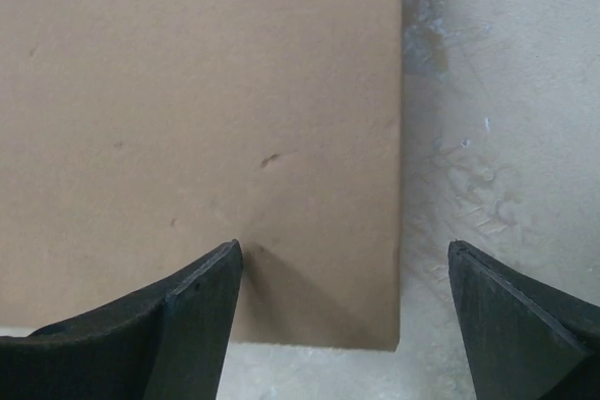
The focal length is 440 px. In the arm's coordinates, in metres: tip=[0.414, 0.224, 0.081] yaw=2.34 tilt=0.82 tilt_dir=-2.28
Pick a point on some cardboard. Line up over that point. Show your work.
Cardboard: at (167, 48)
Where the gripper would land: (346, 237)
Gap right in the picture ≈ -0.065 m
Gap up in the picture ≈ 0.067 m
Picture right, in the arm's axes = (cos(yaw), sin(yaw)) = (cos(2.34), sin(2.34)) = (-0.696, 0.718)
Picture up, in the arm's axes = (-sin(yaw), cos(yaw)) = (-0.718, -0.696)
Move = gap right × picture right + gap up × picture up = -0.065 × (-0.696, 0.718) + 0.067 × (-0.718, -0.696) = (-0.003, -0.093) m
New position = tip + move = (0.414, 0.224) + (-0.003, -0.093) = (0.411, 0.131) m
Distance to move = √((-0.003)² + (-0.093)²) = 0.093 m
Lined up before moving (within 0.02 m)? 0.093 ≥ 0.02, so no
